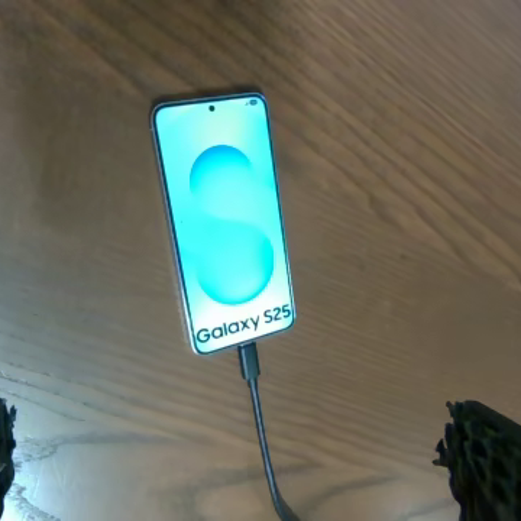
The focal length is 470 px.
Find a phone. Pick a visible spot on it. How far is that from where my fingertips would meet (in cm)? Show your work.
Where the fingertips would meet: at (223, 428), depth ≈ 9.5 cm
Phone: at (213, 142), depth ≈ 26.4 cm
Forward = object depth - fingertip depth = 26.4 - 9.5 = 16.9 cm
Right of the fingertips ≈ -0.7 cm
Down from the fingertips ≈ -10.1 cm
Total distance = sqrt(forward^2 + right^2 + down^2) = sqrt(16.9^2 + (-0.7)^2 + (-10.1)^2) = 19.7 cm
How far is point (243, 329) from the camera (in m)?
0.288
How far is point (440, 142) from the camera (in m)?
0.343
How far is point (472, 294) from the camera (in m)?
0.379
